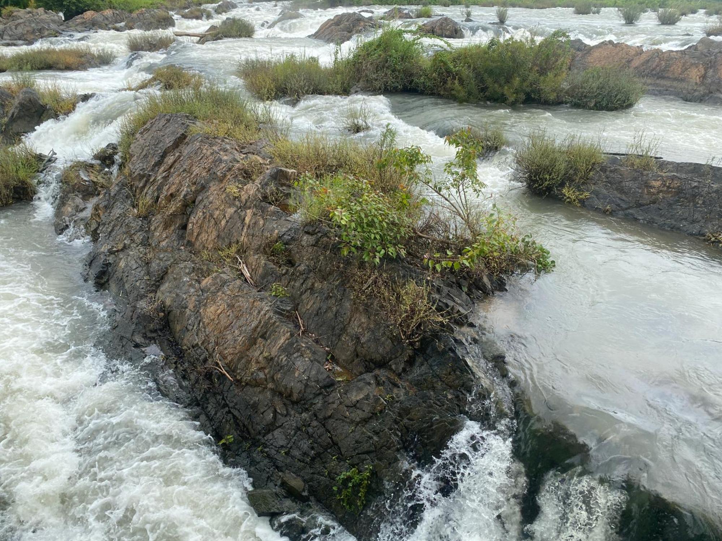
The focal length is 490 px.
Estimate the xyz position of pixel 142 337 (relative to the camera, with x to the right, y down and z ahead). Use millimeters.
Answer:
(-2749, 846, 6170)

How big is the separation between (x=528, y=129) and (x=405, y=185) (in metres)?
6.26

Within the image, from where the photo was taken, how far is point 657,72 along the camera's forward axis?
14.7m

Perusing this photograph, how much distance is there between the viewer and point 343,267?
5.38 m

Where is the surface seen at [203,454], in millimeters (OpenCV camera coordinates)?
(-1577, 1848, 4922)

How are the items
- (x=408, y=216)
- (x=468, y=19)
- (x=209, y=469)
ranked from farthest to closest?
(x=468, y=19) > (x=408, y=216) > (x=209, y=469)

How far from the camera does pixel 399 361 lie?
486cm

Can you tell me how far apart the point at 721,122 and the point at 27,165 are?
15.8 m

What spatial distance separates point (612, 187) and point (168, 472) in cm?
805

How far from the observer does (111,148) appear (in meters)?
10.8

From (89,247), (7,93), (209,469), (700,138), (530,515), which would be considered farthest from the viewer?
(7,93)

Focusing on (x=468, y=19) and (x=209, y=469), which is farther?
(x=468, y=19)

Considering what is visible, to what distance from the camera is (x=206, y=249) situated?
21.9 feet

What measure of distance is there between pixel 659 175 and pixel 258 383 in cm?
744

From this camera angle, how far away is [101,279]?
7354mm

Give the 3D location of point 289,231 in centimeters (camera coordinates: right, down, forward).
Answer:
(-87, -47, 595)

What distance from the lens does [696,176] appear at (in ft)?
26.5

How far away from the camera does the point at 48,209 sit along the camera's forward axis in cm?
979

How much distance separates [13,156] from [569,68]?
15353mm

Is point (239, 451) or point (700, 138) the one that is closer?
point (239, 451)

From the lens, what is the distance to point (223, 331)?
556 centimetres

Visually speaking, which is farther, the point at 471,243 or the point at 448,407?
the point at 471,243

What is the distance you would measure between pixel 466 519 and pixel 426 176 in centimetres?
453
